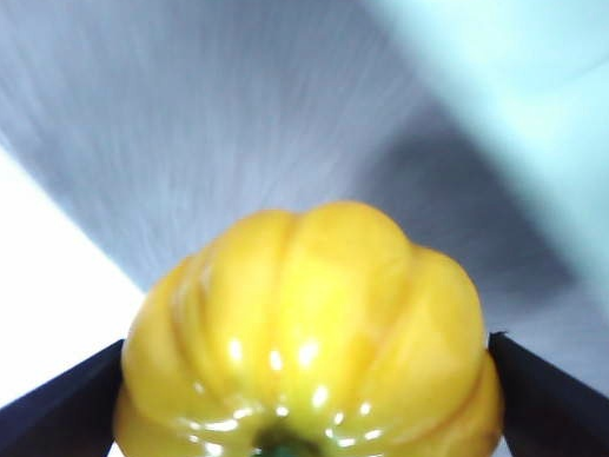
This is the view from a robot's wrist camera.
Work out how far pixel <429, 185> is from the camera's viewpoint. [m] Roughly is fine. Depth: 0.20 m.
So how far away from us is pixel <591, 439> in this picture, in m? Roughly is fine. 0.08 m, roughly.
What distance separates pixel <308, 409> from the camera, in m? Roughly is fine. Its depth is about 0.09 m.
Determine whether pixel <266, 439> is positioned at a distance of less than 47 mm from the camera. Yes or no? No
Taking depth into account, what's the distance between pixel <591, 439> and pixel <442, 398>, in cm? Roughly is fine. About 2 cm apart.
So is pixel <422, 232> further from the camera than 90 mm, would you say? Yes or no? Yes
